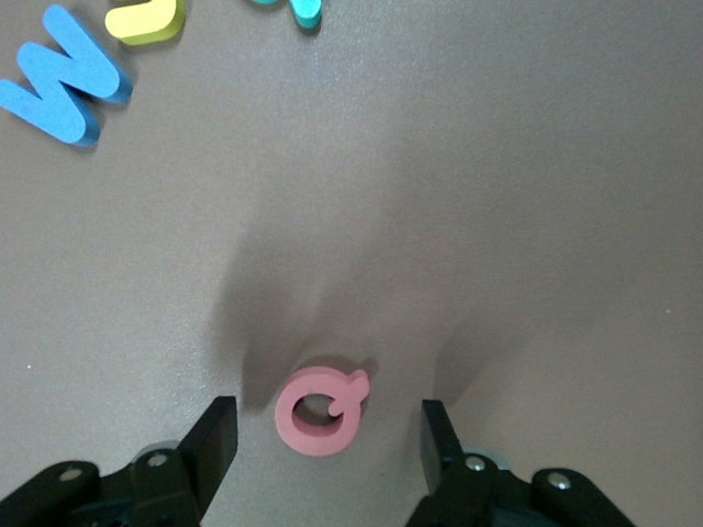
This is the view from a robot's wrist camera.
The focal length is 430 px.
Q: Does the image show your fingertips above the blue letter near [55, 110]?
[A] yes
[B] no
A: [B] no
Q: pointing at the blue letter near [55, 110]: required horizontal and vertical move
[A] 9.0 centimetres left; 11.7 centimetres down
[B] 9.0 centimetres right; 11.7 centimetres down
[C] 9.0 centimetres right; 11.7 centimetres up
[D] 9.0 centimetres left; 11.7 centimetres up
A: [D] 9.0 centimetres left; 11.7 centimetres up
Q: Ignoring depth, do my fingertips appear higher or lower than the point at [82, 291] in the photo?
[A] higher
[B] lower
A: [B] lower
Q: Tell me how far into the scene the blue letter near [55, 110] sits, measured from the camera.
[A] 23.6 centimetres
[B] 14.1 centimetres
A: [B] 14.1 centimetres
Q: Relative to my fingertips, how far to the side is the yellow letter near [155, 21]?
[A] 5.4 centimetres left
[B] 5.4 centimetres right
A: [A] 5.4 centimetres left
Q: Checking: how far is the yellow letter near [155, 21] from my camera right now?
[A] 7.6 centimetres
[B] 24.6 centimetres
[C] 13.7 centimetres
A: [C] 13.7 centimetres
